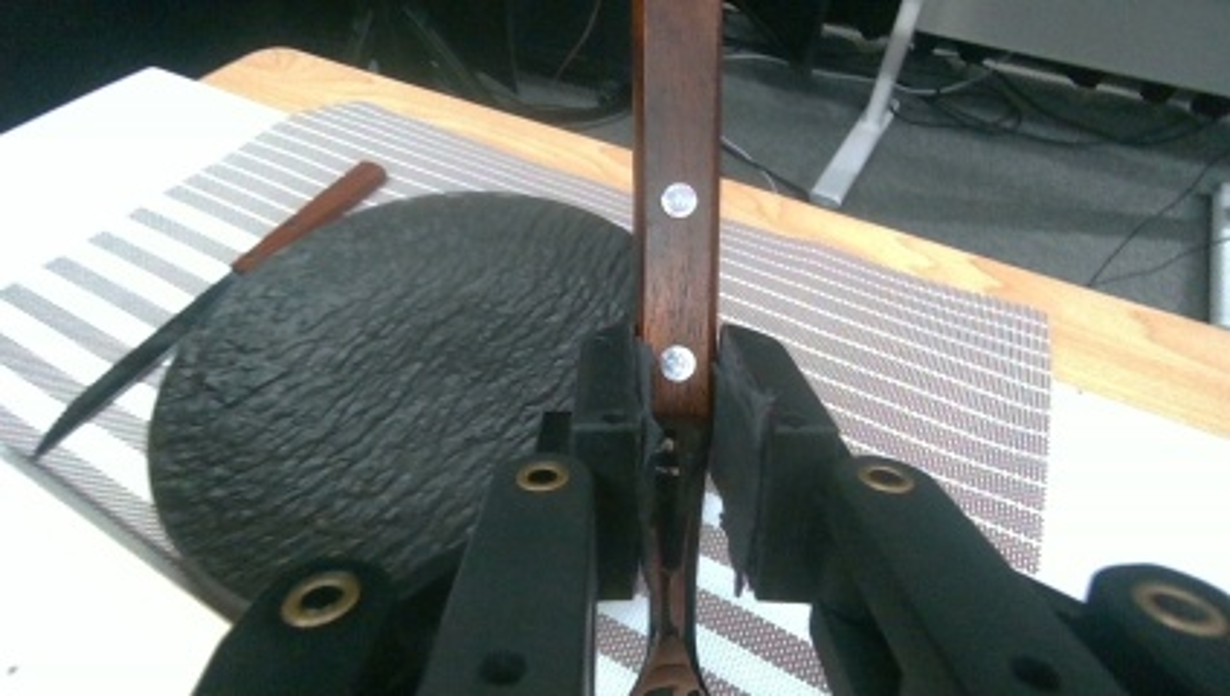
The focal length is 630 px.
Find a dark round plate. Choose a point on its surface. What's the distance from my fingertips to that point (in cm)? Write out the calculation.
Where the fingertips would meet: pixel (663, 396), depth ≈ 11.2 cm
Dark round plate: pixel (369, 375), depth ≈ 25.7 cm
Forward = object depth - fingertip depth = 25.7 - 11.2 = 14.5 cm
Right of the fingertips ≈ -10.8 cm
Down from the fingertips ≈ 0.2 cm
Total distance = √(forward² + right² + down²) = √(14.5² + (-10.8)² + 0.2²) = 18.1 cm
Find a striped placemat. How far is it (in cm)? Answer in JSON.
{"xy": [923, 355], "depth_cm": 27.7}
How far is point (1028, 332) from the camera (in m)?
0.29
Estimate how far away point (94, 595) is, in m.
0.20
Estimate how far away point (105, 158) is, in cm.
37.3
